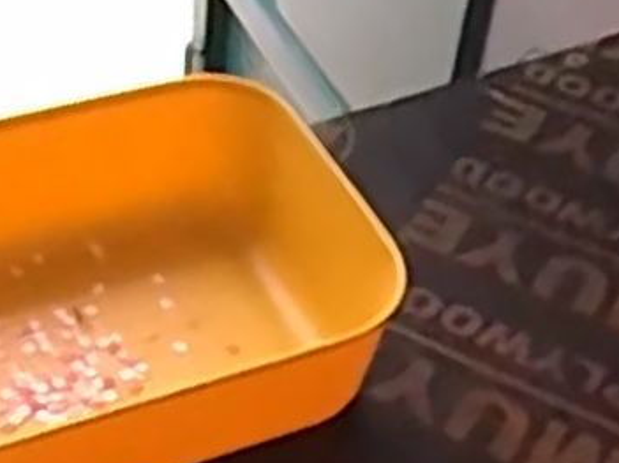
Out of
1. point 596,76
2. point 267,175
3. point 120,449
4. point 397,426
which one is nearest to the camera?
point 120,449

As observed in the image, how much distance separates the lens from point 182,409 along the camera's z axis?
1.322 feet

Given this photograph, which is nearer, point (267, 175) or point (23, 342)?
point (23, 342)

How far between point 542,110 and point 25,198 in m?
0.242

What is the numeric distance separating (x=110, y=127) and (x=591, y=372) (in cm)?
19.8

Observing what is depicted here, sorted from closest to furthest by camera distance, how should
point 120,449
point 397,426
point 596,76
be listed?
point 120,449
point 397,426
point 596,76

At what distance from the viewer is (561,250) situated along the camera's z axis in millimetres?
547

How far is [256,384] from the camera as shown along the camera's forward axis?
412mm

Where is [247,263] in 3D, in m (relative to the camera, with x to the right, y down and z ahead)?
(-0.024, 0.012, 0.525)

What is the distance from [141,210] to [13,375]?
0.092 m

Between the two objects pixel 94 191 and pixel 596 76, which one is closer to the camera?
pixel 94 191

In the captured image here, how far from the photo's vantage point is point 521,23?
0.922 meters

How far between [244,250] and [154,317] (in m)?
0.051

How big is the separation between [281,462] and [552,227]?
17.2 centimetres

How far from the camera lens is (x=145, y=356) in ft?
1.593

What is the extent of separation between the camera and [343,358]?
1.402 feet

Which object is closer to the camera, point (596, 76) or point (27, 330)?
point (27, 330)

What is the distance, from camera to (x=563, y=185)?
0.575m

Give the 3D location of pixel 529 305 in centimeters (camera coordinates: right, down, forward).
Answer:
(8.4, 2.8, 52.1)

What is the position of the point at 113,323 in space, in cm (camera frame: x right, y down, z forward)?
(-7.1, 3.3, 48.5)

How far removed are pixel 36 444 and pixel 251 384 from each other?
2.71 inches

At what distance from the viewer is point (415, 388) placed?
48.6 centimetres

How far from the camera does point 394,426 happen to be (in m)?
0.469
